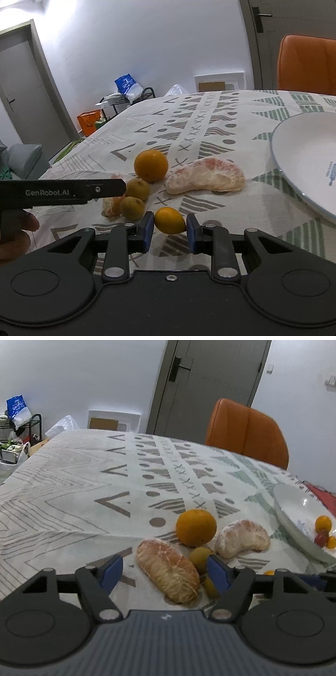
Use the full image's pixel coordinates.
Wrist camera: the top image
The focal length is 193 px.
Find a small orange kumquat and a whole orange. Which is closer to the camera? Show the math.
Small orange kumquat: at (169, 220), depth ~ 12.7 cm
Whole orange: at (150, 165), depth ~ 22.8 cm
Compare the depths: 12.7 < 22.8
Closer: small orange kumquat
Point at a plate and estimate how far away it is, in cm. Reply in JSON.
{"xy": [295, 145], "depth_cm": 20.1}
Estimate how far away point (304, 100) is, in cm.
33.0
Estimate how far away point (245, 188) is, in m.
0.193
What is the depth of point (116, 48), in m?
1.678
